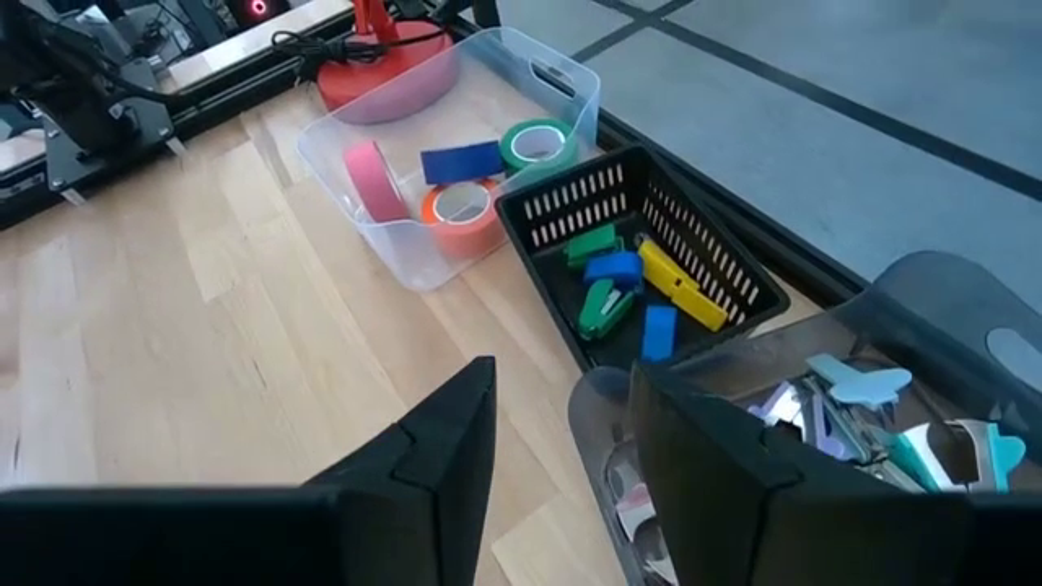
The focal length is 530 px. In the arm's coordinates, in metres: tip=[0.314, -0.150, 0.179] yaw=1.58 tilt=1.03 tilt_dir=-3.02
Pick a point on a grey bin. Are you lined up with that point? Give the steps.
Grey bin: at (961, 326)
Spot straight below the gripper: (610, 540)
Gap right in the image ≈ 0.171 m
Gap up in the image ≈ 0.084 m
Image right, in the arm's axes = (cos(yaw), sin(yaw)) = (cos(1.58), sin(1.58)) = (-0.009, 1.000)
Image up, in the arm's axes = (-sin(yaw), cos(yaw)) = (-1.000, -0.009)
Move = gap right × image right + gap up × image up = 0.171 × (-0.009, 1.000) + 0.084 × (-1.000, -0.009) = (-0.086, 0.170) m
Goal = tip + move = (0.314, -0.150) + (-0.086, 0.170) = (0.228, 0.020) m
Distance to move = √((-0.086)² + 0.170²) = 0.191 m
Lined up (within 0.02 m)? 0.191 ≥ 0.02, so no
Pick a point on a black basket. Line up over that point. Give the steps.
Black basket: at (710, 269)
Spot straight below the gripper: (610, 540)
Gap right in the image ≈ 0.073 m
Gap up in the image ≈ 0.152 m
Image right, in the arm's axes = (cos(yaw), sin(yaw)) = (cos(1.58), sin(1.58)) = (-0.009, 1.000)
Image up, in the arm's axes = (-sin(yaw), cos(yaw)) = (-1.000, -0.009)
Move = gap right × image right + gap up × image up = 0.073 × (-0.009, 1.000) + 0.152 × (-1.000, -0.009) = (-0.153, 0.072) m
Goal = tip + move = (0.314, -0.150) + (-0.153, 0.072) = (0.161, -0.078) m
Distance to move = √((-0.153)² + 0.072²) = 0.169 m
Lined up to begin with (within 0.02 m)? 0.169 ≥ 0.02, so no
